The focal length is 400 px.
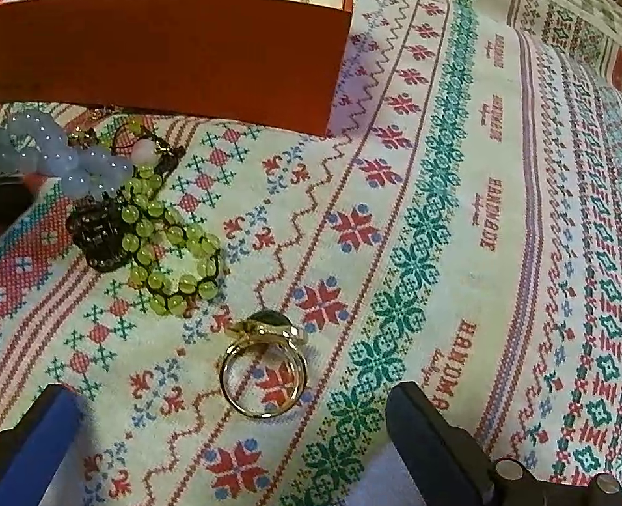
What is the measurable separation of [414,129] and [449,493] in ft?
0.49

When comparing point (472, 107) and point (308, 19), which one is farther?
point (472, 107)

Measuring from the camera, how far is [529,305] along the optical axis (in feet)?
0.44

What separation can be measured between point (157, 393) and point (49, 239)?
0.236ft

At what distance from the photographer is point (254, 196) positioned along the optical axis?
141 millimetres

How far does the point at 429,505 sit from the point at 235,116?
0.502 feet

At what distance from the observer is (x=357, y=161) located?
0.15 meters

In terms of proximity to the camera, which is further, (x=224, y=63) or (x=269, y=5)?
(x=224, y=63)

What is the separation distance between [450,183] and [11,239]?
175 millimetres

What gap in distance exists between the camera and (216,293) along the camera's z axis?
0.402 feet

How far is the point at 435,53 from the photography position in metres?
0.21

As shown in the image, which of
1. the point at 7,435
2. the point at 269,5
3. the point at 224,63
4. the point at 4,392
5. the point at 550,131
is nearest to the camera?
the point at 7,435

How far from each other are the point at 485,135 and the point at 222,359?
16.1cm

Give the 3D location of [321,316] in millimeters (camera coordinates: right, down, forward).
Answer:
(4, 20, 125)

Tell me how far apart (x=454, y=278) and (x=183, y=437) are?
0.336ft

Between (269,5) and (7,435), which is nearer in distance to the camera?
(7,435)

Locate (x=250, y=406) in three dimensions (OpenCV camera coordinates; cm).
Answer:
(-1.6, 4.4, 10.7)

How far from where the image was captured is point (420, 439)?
88 millimetres

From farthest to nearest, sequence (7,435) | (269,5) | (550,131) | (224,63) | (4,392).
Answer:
(550,131), (224,63), (269,5), (4,392), (7,435)

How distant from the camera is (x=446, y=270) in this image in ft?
0.45

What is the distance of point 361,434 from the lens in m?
0.11

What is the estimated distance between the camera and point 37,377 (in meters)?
0.10

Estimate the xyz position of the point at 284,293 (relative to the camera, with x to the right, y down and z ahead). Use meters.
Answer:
(-0.008, 0.013, 0.127)
